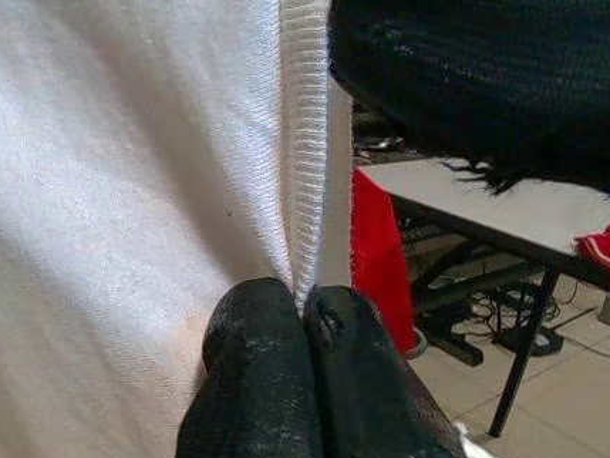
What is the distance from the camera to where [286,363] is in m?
0.069

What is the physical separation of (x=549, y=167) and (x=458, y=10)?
26mm

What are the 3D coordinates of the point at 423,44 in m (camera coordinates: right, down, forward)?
(0.017, -0.026, 0.085)

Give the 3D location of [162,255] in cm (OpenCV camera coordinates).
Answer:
(-2.6, 0.5, 10.3)

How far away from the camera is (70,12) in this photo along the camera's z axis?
0.316ft

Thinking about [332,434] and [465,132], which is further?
[465,132]

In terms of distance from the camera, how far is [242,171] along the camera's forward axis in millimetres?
90

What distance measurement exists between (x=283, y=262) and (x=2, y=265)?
0.210ft

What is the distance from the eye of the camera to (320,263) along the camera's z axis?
9.1 cm

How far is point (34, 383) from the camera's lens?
126 mm

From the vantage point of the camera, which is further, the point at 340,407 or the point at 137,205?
the point at 137,205

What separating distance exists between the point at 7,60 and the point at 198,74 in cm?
4.3

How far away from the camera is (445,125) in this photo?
0.288 ft

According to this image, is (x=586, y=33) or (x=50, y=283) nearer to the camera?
(x=586, y=33)

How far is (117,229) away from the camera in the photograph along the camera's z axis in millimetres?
105

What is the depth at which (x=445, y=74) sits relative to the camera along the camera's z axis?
85 mm

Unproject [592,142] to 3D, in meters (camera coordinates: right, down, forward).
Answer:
(0.039, -0.011, 0.082)

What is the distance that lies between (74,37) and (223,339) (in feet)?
0.198

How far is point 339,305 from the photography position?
83mm

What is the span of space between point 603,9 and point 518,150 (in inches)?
0.79

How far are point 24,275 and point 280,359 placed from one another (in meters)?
0.069
